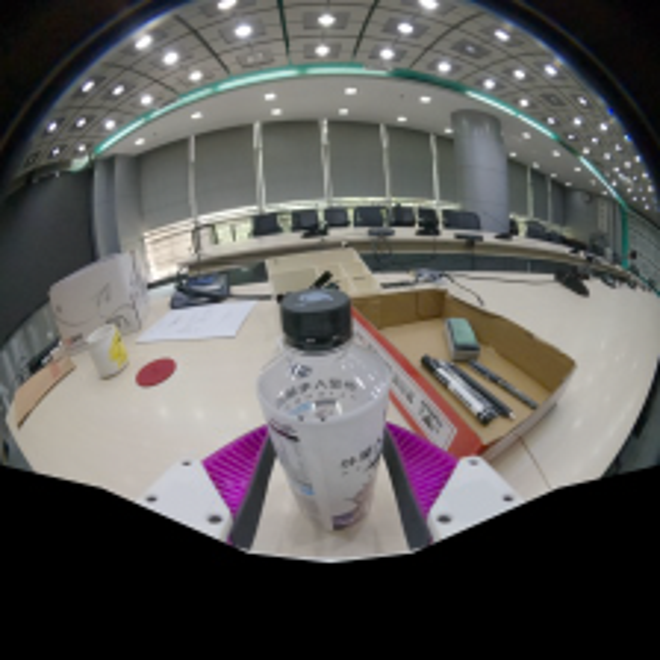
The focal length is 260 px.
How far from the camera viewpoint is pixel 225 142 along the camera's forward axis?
3.764 meters

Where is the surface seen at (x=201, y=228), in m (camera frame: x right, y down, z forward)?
(-2.432, -1.879, 4.122)

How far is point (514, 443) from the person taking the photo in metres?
0.215

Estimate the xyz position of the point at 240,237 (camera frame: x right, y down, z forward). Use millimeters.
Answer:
(-1825, -1823, 4688)

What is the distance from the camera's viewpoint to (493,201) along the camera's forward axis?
3.241m

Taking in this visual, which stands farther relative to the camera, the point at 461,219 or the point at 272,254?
the point at 461,219

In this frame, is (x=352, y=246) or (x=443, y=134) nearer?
(x=352, y=246)

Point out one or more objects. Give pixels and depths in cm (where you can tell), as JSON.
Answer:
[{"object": "dark cap", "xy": [313, 316]}, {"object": "light table", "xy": [178, 399], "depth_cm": 32.6}, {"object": "open cardboard box", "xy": [472, 334]}, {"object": "clear container", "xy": [325, 434]}, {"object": "clear plastic water bottle", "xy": [325, 413]}]

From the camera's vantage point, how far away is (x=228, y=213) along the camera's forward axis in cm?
442.5

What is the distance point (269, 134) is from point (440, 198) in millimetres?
4190

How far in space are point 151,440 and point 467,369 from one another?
1.506 feet

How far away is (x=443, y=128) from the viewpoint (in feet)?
12.954

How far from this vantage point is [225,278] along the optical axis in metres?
0.758

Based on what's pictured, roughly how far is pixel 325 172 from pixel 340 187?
17.57 inches

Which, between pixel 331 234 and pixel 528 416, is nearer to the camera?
pixel 528 416

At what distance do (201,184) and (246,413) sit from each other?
534.6 centimetres

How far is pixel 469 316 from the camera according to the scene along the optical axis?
0.434m

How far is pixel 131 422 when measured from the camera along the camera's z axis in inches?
10.64
